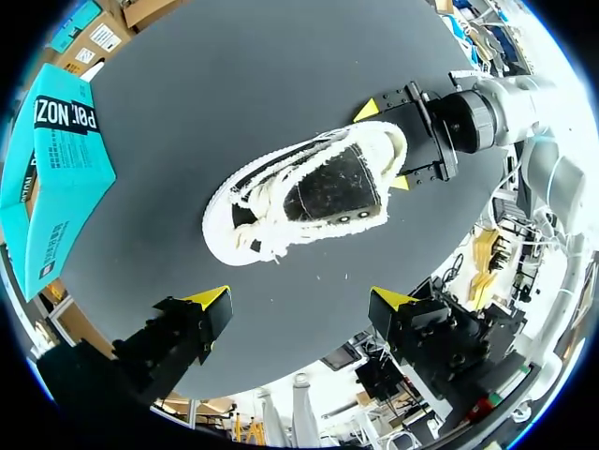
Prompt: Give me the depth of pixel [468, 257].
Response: 156.5 cm.

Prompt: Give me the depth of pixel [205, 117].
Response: 19.7 cm.

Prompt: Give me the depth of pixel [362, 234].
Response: 27.7 cm.

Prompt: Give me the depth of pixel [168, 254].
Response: 22.2 cm.

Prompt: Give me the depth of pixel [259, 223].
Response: 16.3 cm.

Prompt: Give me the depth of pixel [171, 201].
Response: 21.0 cm.

